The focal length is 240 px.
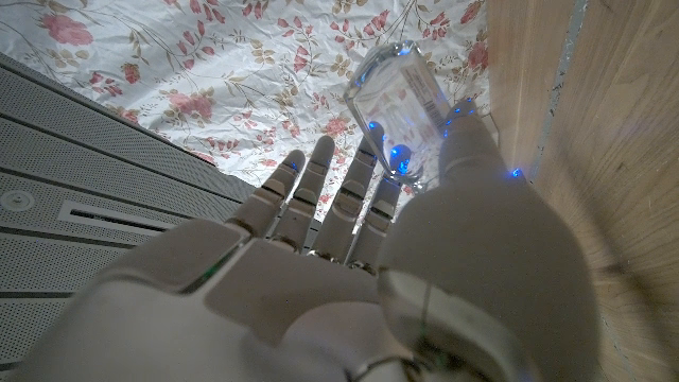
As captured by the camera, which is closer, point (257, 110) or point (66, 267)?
point (257, 110)

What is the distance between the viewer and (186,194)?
1369 millimetres

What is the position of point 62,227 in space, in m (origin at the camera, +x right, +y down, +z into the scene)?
(-1.128, 0.105, 0.953)

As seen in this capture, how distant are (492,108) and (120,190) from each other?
1592mm

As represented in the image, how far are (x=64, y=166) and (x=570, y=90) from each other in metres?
1.63

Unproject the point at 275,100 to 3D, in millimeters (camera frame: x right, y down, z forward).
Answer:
(-171, -229, 593)

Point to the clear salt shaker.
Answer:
[398,101]

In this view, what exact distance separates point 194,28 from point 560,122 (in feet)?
2.16

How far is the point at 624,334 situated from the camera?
0.42 meters

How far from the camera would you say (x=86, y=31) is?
0.43m

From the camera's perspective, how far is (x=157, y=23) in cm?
44.6

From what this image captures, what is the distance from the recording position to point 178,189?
1.34 m

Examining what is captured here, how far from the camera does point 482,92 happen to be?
2.278ft

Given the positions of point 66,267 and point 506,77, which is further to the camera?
point 66,267

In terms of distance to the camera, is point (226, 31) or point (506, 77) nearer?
point (226, 31)

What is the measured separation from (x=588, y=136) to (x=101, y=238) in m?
1.58

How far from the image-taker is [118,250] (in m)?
1.08

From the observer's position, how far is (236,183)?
1643 millimetres
